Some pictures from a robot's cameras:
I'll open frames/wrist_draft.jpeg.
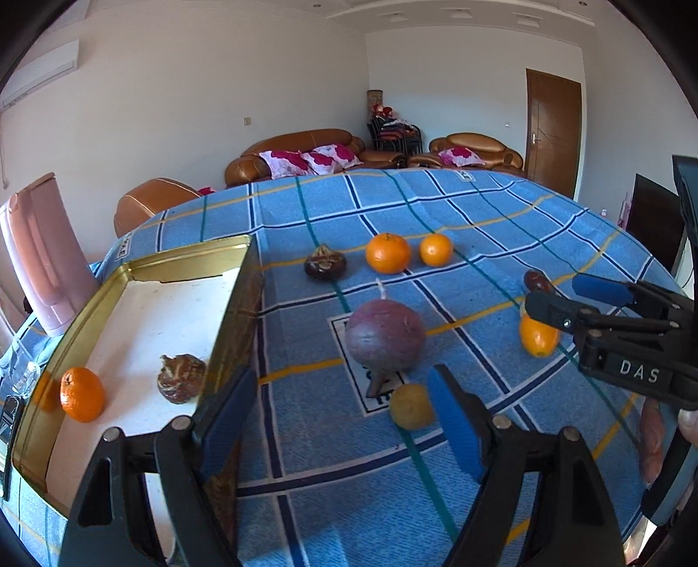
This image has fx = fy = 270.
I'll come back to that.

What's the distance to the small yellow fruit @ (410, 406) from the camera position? Around 13.3 cm.
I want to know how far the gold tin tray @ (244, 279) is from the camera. Around 21.0 cm.
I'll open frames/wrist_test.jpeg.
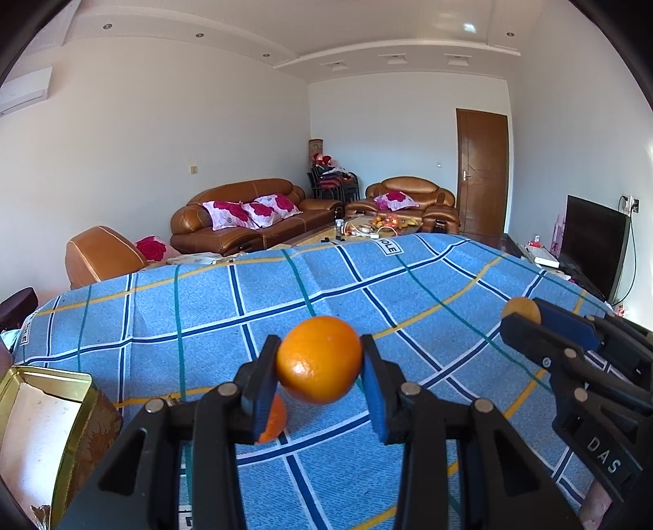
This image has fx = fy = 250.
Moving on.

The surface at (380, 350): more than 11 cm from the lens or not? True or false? True.
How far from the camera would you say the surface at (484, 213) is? Around 331.6 cm.
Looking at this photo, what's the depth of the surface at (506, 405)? Around 15.1 cm.
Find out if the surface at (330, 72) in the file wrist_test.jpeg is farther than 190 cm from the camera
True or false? True.
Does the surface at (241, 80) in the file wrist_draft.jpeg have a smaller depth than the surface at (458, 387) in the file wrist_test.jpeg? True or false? False.
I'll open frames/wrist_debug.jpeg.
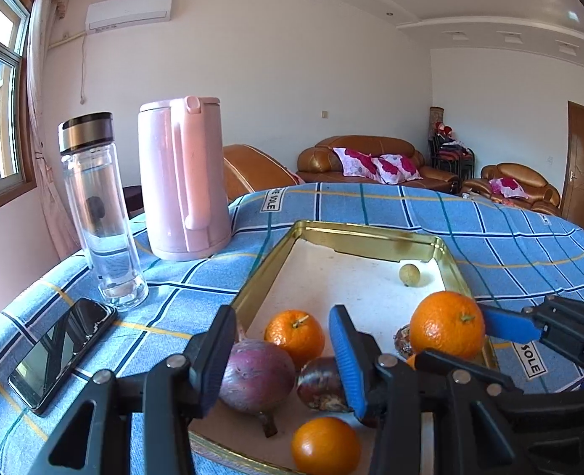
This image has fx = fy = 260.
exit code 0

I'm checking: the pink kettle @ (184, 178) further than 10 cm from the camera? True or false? True.
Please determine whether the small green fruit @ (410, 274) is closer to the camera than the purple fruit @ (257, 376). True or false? False.
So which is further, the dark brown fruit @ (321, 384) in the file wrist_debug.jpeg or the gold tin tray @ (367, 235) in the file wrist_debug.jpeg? The gold tin tray.
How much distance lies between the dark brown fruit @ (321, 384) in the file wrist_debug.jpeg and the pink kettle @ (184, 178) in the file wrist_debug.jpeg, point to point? Around 24.7 cm.
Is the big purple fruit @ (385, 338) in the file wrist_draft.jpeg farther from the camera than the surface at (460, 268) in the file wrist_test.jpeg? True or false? False.
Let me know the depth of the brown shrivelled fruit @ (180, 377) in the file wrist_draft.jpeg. Around 14.7 cm.
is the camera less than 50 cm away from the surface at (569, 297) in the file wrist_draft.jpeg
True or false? True.
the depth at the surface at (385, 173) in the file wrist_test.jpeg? Around 372.8 cm.
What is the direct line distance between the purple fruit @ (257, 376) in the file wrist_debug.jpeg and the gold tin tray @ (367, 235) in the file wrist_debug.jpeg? Around 24.1 cm.
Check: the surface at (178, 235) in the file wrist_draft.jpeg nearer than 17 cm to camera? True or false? False.
